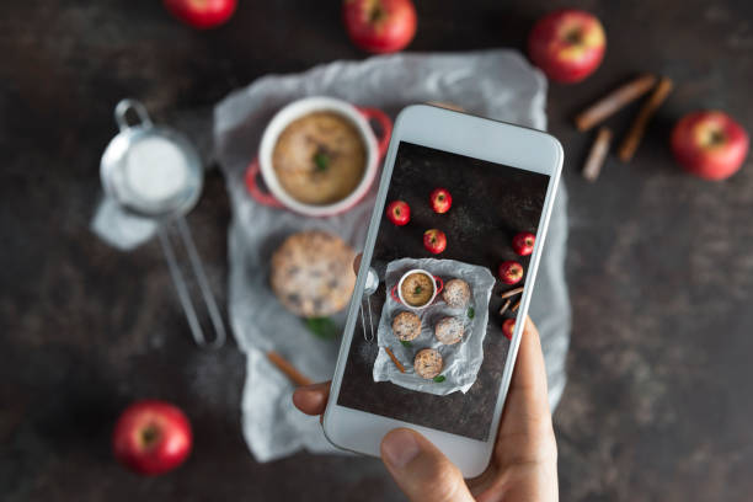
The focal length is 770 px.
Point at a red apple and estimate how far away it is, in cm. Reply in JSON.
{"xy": [151, 437], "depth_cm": 65.2}
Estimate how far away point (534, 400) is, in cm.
51.2
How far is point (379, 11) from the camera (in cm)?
64.8
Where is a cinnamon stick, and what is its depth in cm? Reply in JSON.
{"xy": [644, 119], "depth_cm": 67.2}
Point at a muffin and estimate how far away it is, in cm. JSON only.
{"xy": [313, 273], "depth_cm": 65.8}
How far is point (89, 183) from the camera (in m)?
0.68
